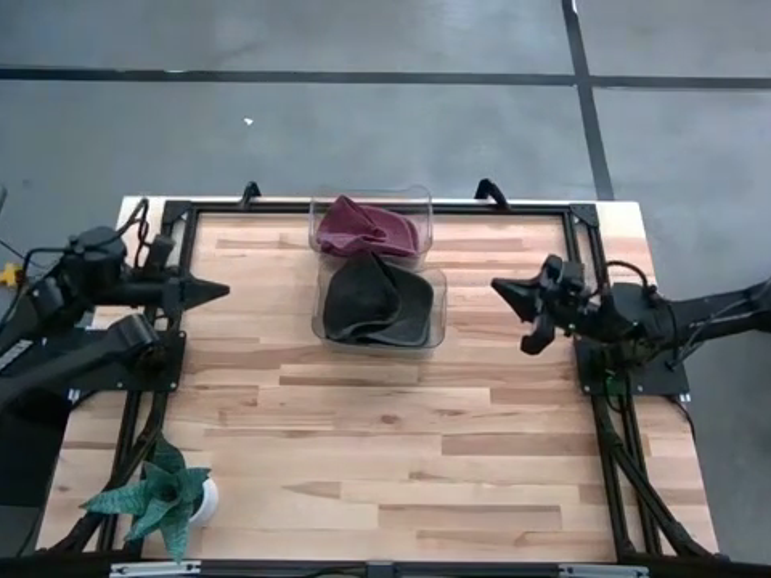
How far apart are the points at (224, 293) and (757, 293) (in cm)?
82.3
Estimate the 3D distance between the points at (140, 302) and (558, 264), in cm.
66.3
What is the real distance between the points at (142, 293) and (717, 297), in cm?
87.4
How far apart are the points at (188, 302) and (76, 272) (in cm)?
16.0
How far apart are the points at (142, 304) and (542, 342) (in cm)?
60.3
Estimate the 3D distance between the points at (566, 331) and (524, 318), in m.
0.071
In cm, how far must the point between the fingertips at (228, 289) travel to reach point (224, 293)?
1.2
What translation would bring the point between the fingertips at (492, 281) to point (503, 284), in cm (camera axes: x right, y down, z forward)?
1.5, 0.5, -1.2
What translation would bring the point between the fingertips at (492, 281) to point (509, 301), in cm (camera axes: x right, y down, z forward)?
2.7, 3.1, -0.6
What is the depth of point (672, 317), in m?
0.780
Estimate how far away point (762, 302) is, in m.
0.762
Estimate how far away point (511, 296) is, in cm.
81.2
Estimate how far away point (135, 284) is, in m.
0.766
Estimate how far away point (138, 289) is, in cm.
76.7
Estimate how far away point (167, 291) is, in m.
0.720
